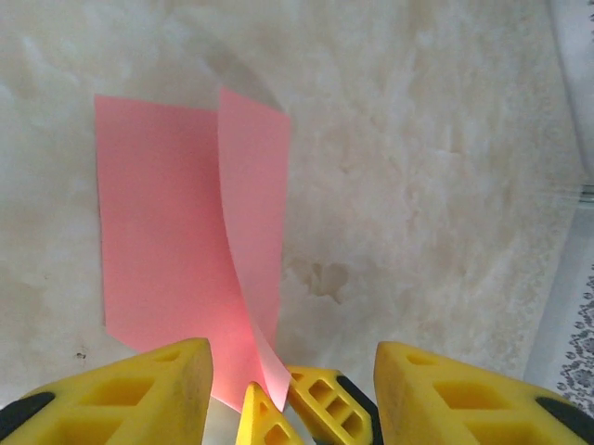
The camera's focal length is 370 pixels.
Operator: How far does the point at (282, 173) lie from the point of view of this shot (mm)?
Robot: Approx. 215 mm
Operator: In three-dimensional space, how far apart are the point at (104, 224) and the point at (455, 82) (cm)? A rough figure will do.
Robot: Approx. 31 cm
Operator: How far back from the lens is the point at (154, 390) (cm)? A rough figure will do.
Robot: Approx. 7 cm
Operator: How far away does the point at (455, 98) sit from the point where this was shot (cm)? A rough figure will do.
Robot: Approx. 33 cm
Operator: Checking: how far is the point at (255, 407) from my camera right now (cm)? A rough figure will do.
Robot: Approx. 19 cm
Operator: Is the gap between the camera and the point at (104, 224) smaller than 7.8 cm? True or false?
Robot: False
